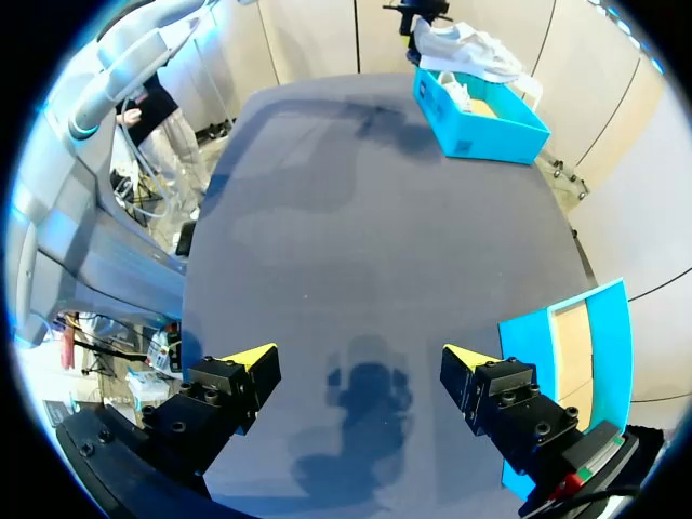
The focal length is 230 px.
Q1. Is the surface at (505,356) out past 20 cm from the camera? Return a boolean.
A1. True

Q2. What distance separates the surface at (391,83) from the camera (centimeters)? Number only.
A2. 65.7

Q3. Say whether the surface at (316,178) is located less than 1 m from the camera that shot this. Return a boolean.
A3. True

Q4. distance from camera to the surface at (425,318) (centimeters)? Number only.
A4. 36.9

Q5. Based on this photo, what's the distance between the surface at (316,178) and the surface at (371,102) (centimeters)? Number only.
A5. 38.1

